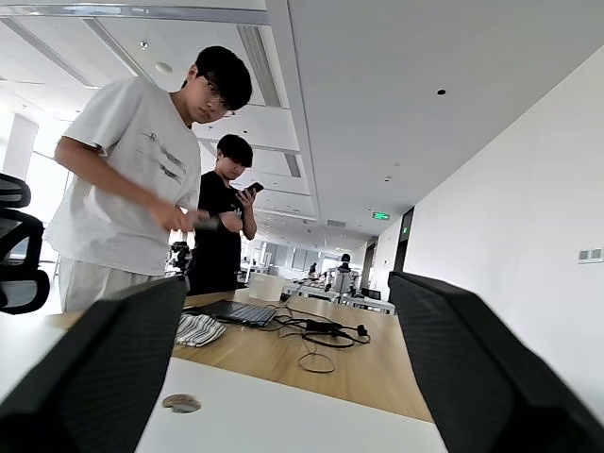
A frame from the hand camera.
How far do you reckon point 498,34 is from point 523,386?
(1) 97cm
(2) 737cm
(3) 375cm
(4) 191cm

4

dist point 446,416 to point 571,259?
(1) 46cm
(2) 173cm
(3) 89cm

2

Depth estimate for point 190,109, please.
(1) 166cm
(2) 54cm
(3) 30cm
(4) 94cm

4

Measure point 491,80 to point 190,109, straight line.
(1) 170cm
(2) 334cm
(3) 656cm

1

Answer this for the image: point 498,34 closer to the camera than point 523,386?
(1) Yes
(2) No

2

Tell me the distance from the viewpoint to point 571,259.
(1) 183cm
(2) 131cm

2

